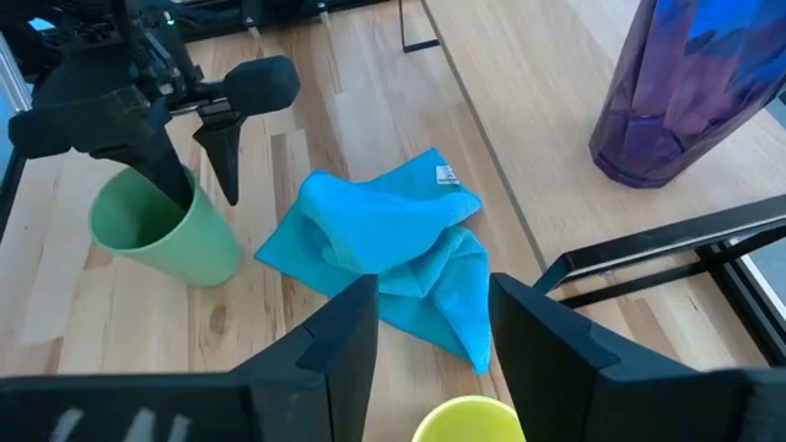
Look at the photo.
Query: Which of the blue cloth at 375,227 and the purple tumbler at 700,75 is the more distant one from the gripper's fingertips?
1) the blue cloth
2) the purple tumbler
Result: 1) the blue cloth
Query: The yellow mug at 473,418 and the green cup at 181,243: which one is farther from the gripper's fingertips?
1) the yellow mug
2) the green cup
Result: 2) the green cup
